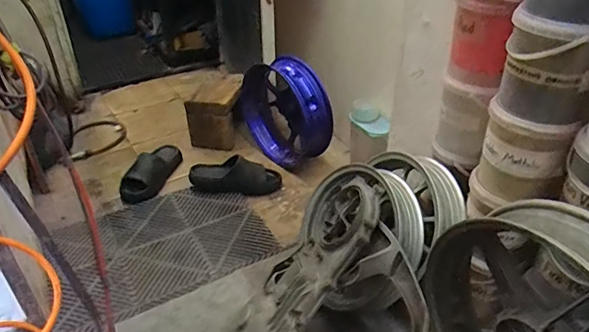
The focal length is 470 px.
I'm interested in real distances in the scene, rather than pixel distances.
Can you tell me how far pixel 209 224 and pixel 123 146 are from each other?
1.987 ft

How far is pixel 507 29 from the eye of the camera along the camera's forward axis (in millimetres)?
832

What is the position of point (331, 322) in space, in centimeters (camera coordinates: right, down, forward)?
(8.3, 35.4, 106.6)

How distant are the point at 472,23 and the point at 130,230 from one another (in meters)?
1.020

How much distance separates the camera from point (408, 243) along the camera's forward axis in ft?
3.153

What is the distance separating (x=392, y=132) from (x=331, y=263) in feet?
1.848

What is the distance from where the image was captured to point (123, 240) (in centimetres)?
130.2

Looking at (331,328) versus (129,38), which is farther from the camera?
(129,38)

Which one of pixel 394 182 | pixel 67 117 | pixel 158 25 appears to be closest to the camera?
pixel 394 182

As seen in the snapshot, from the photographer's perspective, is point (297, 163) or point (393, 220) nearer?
point (393, 220)

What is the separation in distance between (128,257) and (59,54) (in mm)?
1215

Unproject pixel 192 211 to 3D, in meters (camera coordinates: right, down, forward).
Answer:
(-0.305, 0.136, 1.405)

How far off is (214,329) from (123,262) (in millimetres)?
340

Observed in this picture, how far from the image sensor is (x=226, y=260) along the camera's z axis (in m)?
1.253

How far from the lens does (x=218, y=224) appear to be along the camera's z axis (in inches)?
53.50

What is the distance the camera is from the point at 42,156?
157.0 cm

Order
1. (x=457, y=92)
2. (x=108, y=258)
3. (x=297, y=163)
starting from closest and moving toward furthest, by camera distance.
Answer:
1. (x=457, y=92)
2. (x=108, y=258)
3. (x=297, y=163)

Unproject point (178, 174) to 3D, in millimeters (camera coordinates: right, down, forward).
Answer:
(-390, 29, 1583)

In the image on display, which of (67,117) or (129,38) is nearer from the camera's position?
(67,117)

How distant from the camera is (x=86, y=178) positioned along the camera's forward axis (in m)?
1.591

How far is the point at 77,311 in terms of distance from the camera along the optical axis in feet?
3.601

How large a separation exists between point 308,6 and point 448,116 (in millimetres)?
783

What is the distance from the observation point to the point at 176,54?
2350mm
